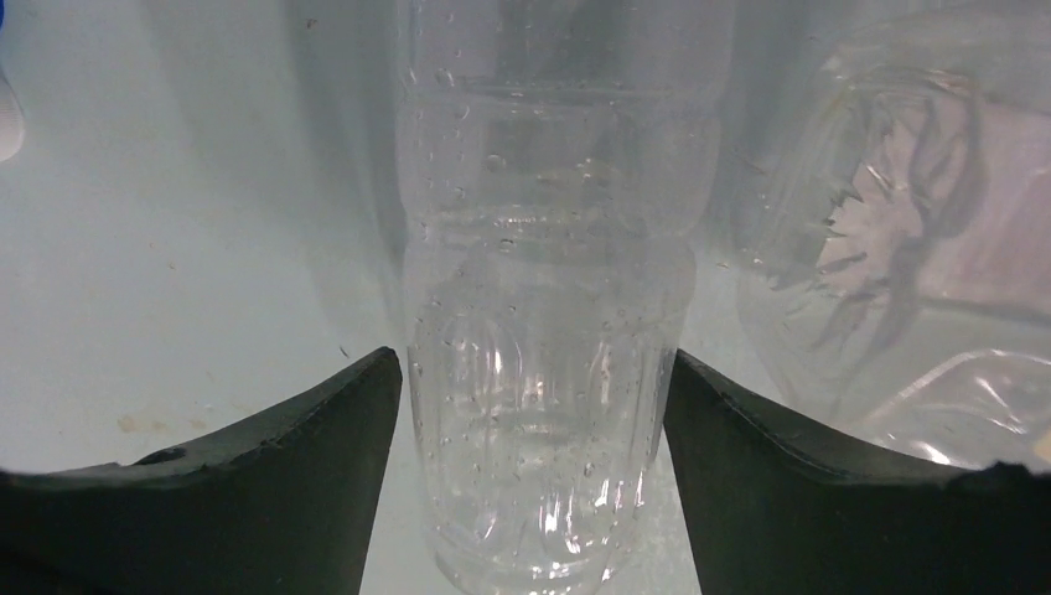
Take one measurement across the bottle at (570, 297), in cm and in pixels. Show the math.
Actual span ≈ 8.7 cm
Edges: (405, 297), (689, 297)
Span in the image = 689 − 405 = 284 px
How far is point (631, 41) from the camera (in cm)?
13.4
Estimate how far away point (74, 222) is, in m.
0.166
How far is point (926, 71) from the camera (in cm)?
13.2
